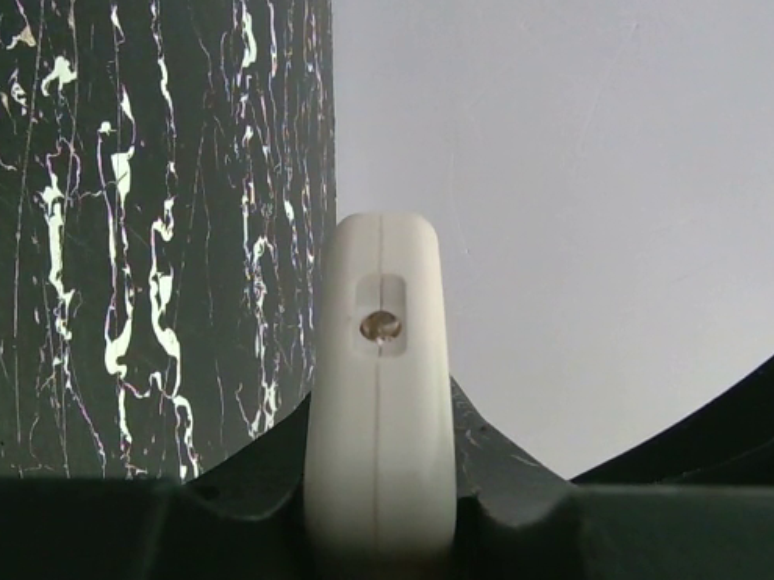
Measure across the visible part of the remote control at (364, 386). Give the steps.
Real size: about 1.6 cm
Edge pixels: (315, 386), (449, 386)
Apparent size = 449 - 315 = 134 px
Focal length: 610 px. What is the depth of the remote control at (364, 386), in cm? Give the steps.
Depth = focal length * real size / apparent size = 610 * 1.6 / 134 = 7.3 cm
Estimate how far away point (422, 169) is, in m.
0.721
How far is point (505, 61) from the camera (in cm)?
69.2
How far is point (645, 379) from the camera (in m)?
0.737
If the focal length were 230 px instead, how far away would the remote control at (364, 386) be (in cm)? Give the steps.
Depth = focal length * real size / apparent size = 230 * 1.6 / 134 = 2.7 cm
